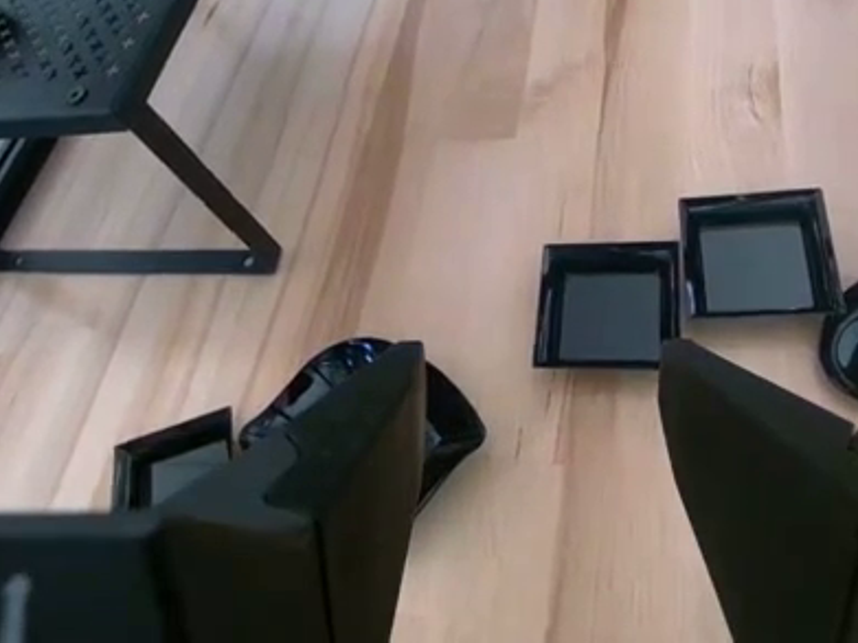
Input: Looking at this image, is the square plate at pixel (606, 306) narrow enough for a gripper whose fingers open to 3 cm?
Output: no
Input: Without touching the camera, which way should the square plate at pixel (606, 306) be moved sideways so that it's centred horizontally in the frame?
Output: left
